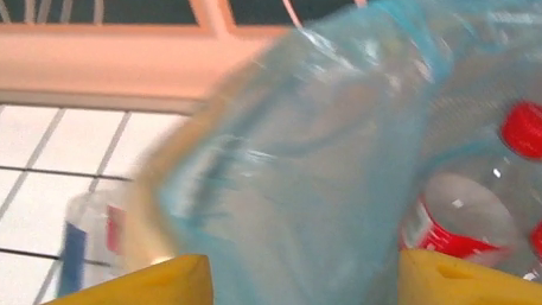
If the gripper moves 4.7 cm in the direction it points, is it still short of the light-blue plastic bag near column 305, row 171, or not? yes
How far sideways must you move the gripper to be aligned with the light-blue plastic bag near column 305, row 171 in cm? It comes to 0.3 cm right.
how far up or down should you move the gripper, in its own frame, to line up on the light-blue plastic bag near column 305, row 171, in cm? Go 5.3 cm down.
